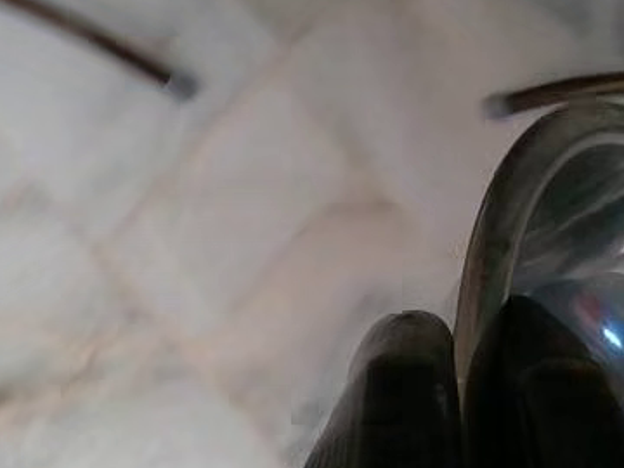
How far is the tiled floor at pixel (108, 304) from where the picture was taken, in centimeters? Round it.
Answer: 75 cm.
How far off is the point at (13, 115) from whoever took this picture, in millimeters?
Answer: Somewhere near 847 mm.
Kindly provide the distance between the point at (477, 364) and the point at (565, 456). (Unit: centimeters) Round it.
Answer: approx 2 cm
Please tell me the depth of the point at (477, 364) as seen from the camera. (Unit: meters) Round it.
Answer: The depth is 0.08 m.
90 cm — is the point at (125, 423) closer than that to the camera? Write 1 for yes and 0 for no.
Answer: 1
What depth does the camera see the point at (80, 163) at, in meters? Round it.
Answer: Somewhere near 0.81 m.
